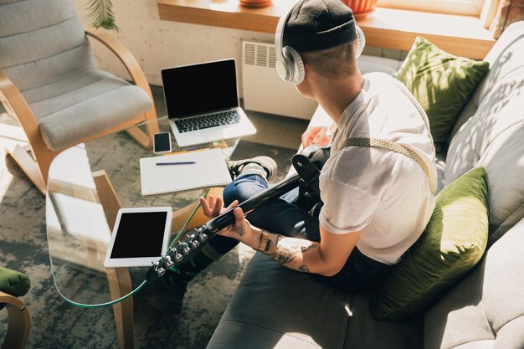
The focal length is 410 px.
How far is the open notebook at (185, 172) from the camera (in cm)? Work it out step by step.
Opposite edges: (140, 178), (228, 166)
True span across the line of sight ≈ 36.2 cm
Span in pixels = √((228 − 140)² + (178 − 166)²) = 89 px
Depth = focal length × true span / span in pixels = 410 × 36.2 / 89 = 166.8 cm
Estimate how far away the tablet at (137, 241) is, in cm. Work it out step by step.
Opposite edges: (111, 236), (170, 236)
True span across the line of sight ≈ 20.0 cm
Span in pixels = 170 − 111 = 59 px
Depth = focal length × true span / span in pixels = 410 × 20.0 / 59 = 139.0 cm
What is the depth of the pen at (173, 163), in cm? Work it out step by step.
Opposite edges: (156, 164), (195, 162)
True span across the line of sight ≈ 16.5 cm
Span in pixels = √((195 − 156)² + (164 − 162)²) = 39 px
Depth = focal length × true span / span in pixels = 410 × 16.5 / 39 = 173.5 cm
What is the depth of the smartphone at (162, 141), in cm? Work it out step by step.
Opposite edges: (162, 132), (162, 153)
True span across the line of sight ≈ 9.3 cm
Span in pixels = 153 − 132 = 21 px
Depth = focal length × true span / span in pixels = 410 × 9.3 / 21 = 181.6 cm
